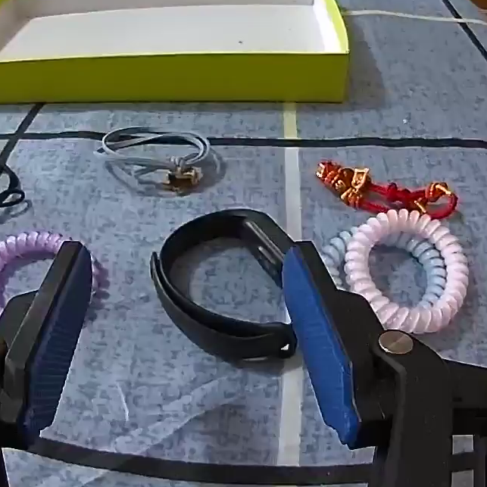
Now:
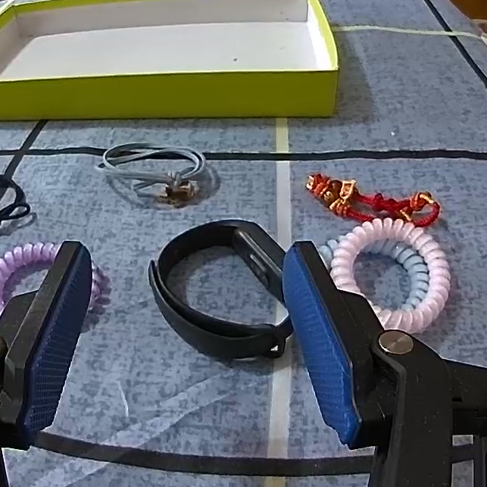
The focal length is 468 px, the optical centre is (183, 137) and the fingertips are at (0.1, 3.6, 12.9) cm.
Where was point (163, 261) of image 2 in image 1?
[166, 253]
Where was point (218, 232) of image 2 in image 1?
[225, 222]
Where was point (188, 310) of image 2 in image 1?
[192, 307]
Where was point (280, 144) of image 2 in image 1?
[288, 129]
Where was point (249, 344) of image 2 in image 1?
[258, 344]
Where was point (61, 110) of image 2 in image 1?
[59, 92]
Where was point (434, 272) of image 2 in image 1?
[452, 267]
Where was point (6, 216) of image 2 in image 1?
out of view
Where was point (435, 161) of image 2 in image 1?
[449, 150]
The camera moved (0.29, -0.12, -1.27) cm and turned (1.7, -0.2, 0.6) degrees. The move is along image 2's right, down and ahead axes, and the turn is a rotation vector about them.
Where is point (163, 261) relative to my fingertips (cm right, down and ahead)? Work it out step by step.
Same point in image 1: (166, 253)
Lens distortion: small
Without the rotation = (166, 253) rotated by (-1.7, 0.2, -0.6) degrees = (169, 268)
Disparity in y = 268 - 261 = 7 px, too small to triangulate
Depth by eye ≈ 18.6 cm
Right of the camera ≈ -0.8 cm
Down from the camera ≈ 5.1 cm
From the fingertips = (right, down, depth) - fingertips = (-0.8, 5.1, 18.6) - (0.1, 3.6, 12.9) = (-0.9, 1.5, 5.7) cm
Would the fingertips close on that exact spot? no
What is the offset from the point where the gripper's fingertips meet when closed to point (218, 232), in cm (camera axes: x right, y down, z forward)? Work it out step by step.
Same point in image 1: (225, 222)
Lens distortion: small
Without the rotation = (225, 222) rotated by (-1.7, 0.2, -0.6) degrees = (228, 236)
Disparity in x = 228 - 218 = 10 px
Pixels from centre = 228 - 183 = 45 px
Depth = (focal length · move right - pixels from centre · move ahead) / disparity = (468 · 0.29 - 45 · (-1.27)) / 10 = (135.72 - (-57.15)) / 10 = 192.87 / 10 = 19.3 cm
Right of the camera = (x - centre x) · depth / focal length = (218 - 183) · 19.3 / 468 = 1.4 cm
Down from the camera = (y - centre y) · depth / focal length = (232 - 137) · 19.3 / 468 = 3.9 cm
From the fingertips = (right, down, depth) - fingertips = (1.4, 3.9, 19.3) - (0.1, 3.6, 12.9) = (1.3, 0.3, 6.4) cm
Would the fingertips close on that exact spot? no
